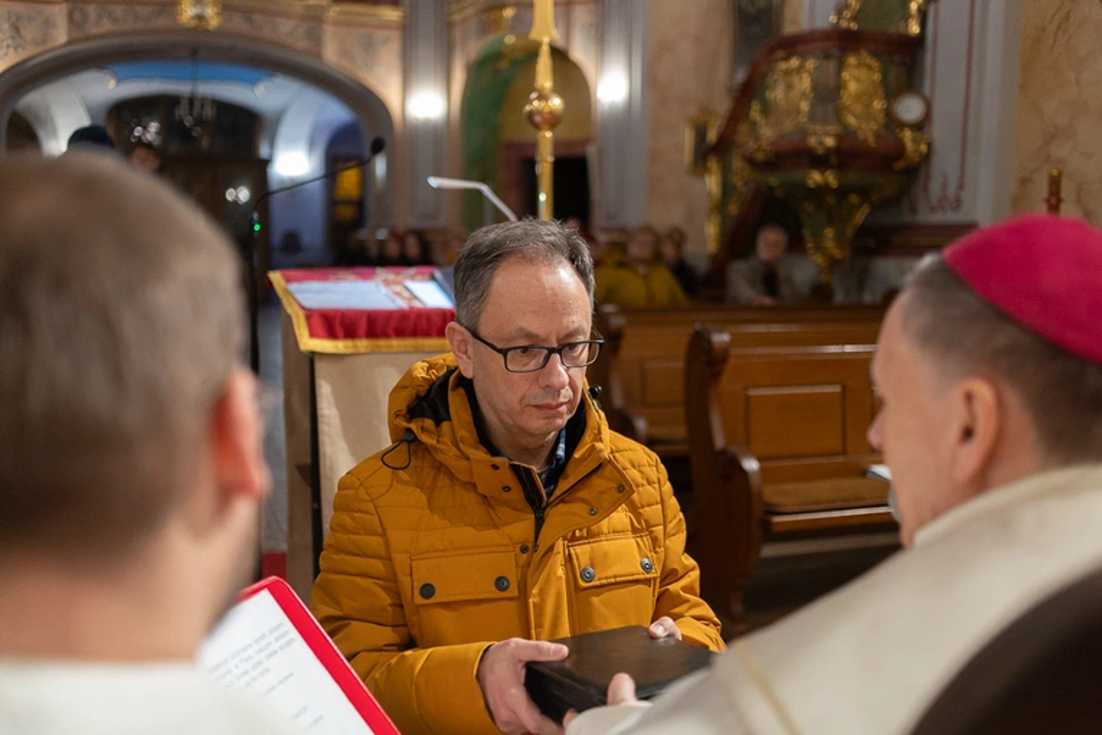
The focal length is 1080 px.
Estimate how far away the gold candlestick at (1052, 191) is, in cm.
578.5
